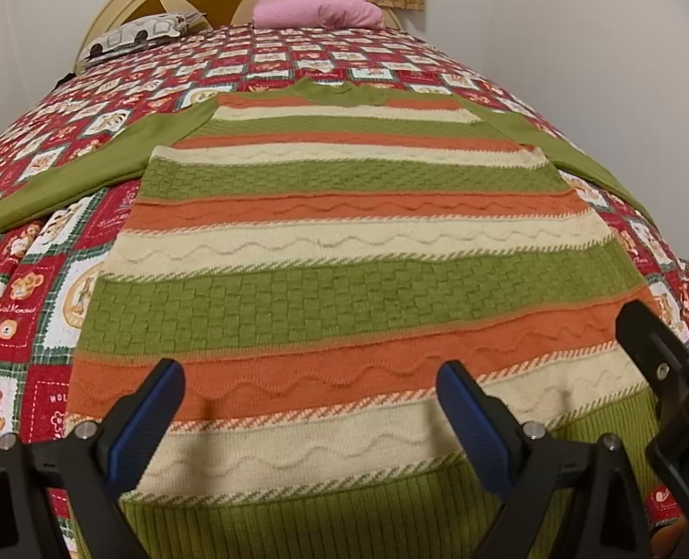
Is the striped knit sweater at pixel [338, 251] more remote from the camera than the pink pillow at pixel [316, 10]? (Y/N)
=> N.
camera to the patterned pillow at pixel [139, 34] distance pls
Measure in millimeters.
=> 901 millimeters.
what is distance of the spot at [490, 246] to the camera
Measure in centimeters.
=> 20 centimeters.
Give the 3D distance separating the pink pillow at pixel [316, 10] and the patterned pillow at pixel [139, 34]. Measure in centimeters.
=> 81 centimeters.
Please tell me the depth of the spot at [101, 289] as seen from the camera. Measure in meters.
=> 0.16 meters.
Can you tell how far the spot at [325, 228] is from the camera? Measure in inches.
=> 8 inches.
